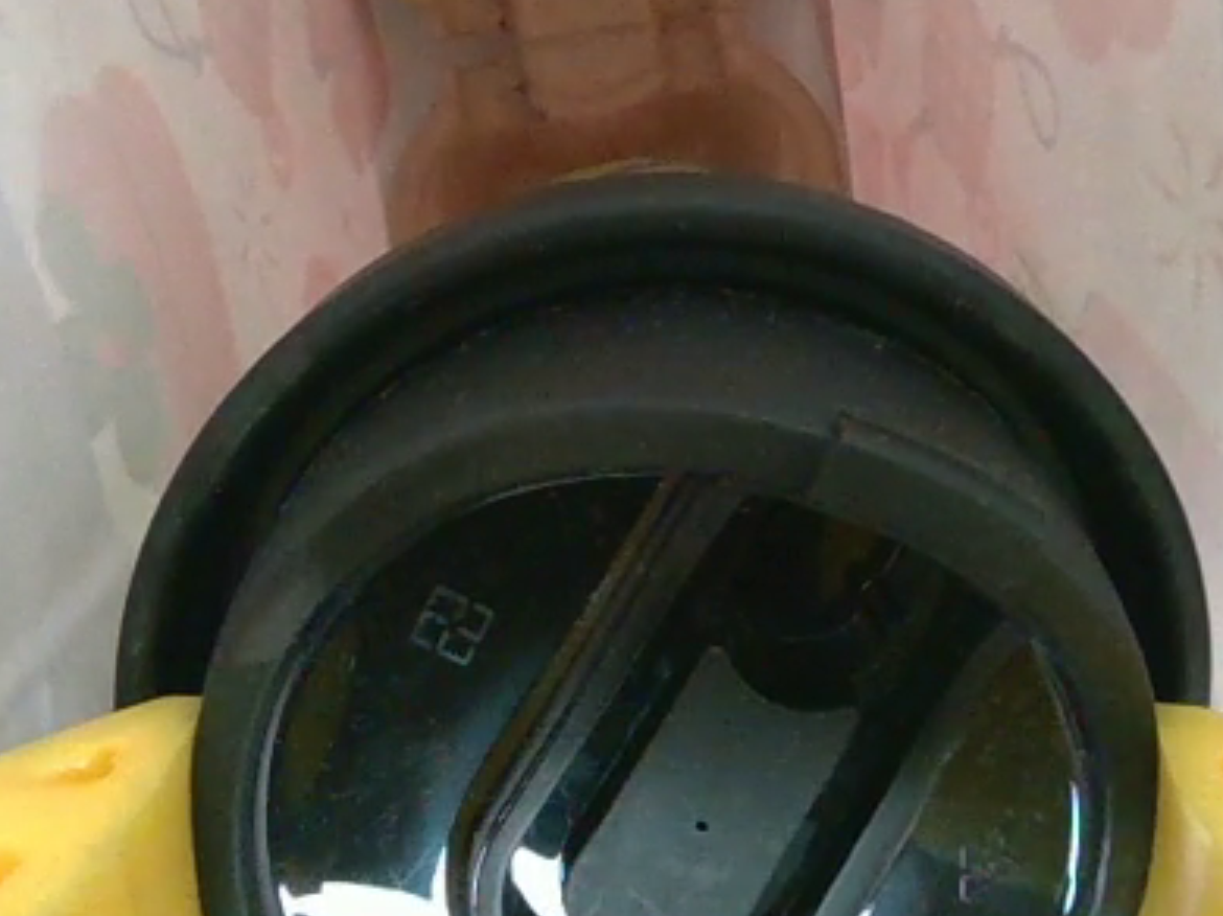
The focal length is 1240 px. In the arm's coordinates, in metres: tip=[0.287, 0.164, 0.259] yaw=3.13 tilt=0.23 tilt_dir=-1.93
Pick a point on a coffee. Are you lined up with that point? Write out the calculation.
Coffee: pixel (678, 484)
Going straight down, the gripper lands at: (668, 778)
Error right in the picture ~ 0.000 m
Error up in the picture ~ 0.027 m
Picture right, in the arm's axes = (cos(yaw), sin(yaw)) = (cos(3.13), sin(3.13)) = (-1.000, 0.012)
Picture up, in the arm's axes = (-sin(yaw), cos(yaw)) = (-0.012, -1.000)
Move = error right * picture right + error up * picture up = 0.000 * (-1.000, 0.012) + 0.027 * (-0.012, -1.000) = (0.000, -0.027) m
New position = tip + move = (0.287, 0.164) + (0.000, -0.027) = (0.287, 0.137) m
Distance to move = sqrt(0.000**2 + (-0.027)**2) = 0.027 m
Lined up (within 0.02 m)? 0.027 >= 0.02, so no
